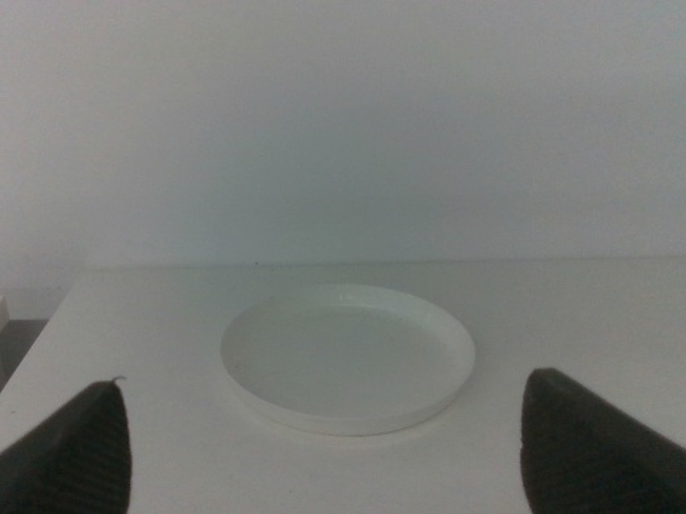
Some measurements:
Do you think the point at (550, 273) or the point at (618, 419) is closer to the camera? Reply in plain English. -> Between the point at (550, 273) and the point at (618, 419), the lens is nearest to the point at (618, 419).
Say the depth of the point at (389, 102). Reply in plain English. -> The distance from the camera to the point at (389, 102) is 58.9 centimeters.
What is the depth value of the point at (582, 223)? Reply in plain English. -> The camera is separated from the point at (582, 223) by 65.1 centimeters.
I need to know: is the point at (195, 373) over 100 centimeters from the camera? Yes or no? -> no
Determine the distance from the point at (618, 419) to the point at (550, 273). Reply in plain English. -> The vector from the point at (618, 419) to the point at (550, 273) has a length of 55.1 centimeters.
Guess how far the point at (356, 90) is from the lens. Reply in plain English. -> From where the picture was taken, the point at (356, 90) is about 58.3 centimeters away.
